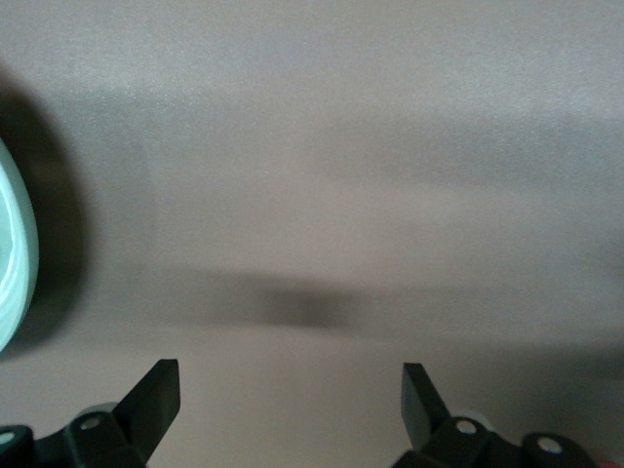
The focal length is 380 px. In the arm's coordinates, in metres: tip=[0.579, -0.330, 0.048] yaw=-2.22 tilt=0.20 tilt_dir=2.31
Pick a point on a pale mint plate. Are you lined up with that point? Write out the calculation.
Pale mint plate: pixel (18, 228)
Going straight down, the gripper lands at: (300, 320)
Offset right in the picture ≈ -0.126 m
Offset up in the picture ≈ 0.064 m
Picture right, in the arm's axes = (cos(yaw), sin(yaw)) = (cos(-2.22), sin(-2.22)) = (-0.605, -0.797)
Picture up, in the arm's axes = (-sin(yaw), cos(yaw)) = (0.797, -0.605)
Move = offset right * picture right + offset up * picture up = -0.126 * (-0.605, -0.797) + 0.064 * (0.797, -0.605) = (0.127, 0.062) m
Target = tip + move = (0.579, -0.330) + (0.127, 0.062) = (0.706, -0.268) m
Length of the move = sqrt(0.127^2 + 0.062^2) = 0.141 m
Lined up (within 0.02 m)? 0.141 >= 0.02, so no
